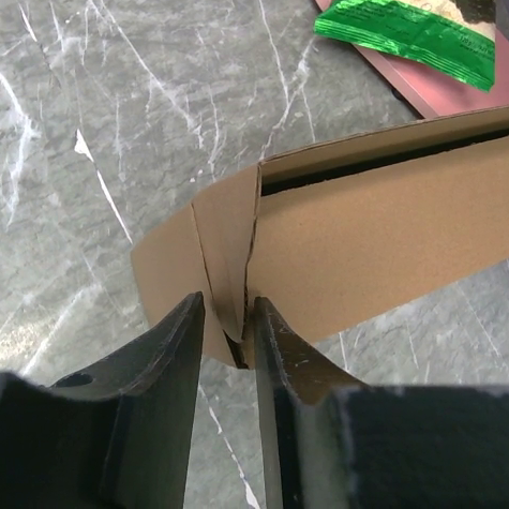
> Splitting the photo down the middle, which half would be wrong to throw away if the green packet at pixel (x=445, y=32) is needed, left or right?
right
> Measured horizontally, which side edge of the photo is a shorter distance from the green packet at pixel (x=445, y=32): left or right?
right
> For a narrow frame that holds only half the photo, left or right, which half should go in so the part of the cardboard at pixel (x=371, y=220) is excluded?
left
